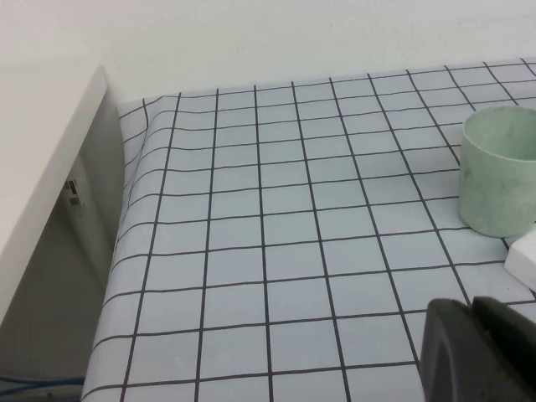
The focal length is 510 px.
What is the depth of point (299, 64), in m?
0.677
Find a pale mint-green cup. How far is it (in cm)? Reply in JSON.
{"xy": [497, 167], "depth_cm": 37.5}
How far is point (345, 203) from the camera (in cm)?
48.1
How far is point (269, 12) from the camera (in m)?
0.631
